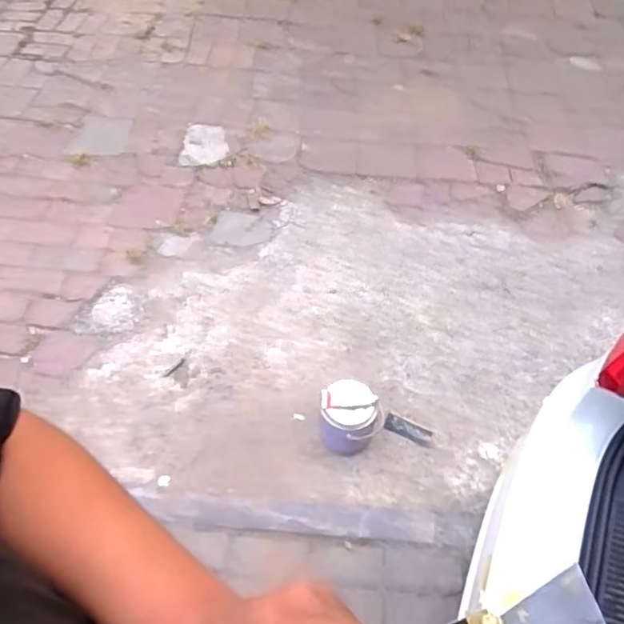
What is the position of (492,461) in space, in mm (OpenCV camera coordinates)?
(506, 418, 1601)

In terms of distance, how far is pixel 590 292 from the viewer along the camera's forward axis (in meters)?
2.00

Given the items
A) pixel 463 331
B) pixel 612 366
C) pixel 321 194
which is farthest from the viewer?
pixel 321 194

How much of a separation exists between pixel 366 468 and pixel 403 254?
863 mm

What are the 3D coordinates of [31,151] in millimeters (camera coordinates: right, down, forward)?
(-1215, -695, 2472)

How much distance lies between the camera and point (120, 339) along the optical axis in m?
1.84

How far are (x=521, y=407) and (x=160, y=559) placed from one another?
1.54 metres

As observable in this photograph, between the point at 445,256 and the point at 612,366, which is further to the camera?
the point at 445,256

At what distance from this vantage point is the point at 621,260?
6.846ft

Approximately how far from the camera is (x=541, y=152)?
2.48m

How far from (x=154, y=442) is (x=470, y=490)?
34.95 inches

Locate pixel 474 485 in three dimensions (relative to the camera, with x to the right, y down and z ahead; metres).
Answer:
(0.438, 0.466, 1.537)

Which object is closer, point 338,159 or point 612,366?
point 612,366

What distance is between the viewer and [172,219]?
219.5 cm

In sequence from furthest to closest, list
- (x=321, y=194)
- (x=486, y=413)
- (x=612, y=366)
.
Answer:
1. (x=321, y=194)
2. (x=486, y=413)
3. (x=612, y=366)

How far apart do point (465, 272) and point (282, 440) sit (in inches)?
35.73

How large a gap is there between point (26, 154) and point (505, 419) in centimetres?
216.6

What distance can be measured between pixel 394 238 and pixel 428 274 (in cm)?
21.3

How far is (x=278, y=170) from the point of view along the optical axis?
237.3cm

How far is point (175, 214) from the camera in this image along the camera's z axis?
7.271ft

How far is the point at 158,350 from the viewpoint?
72.20 inches

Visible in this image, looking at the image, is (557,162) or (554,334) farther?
(557,162)

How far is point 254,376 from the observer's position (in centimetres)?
179.0
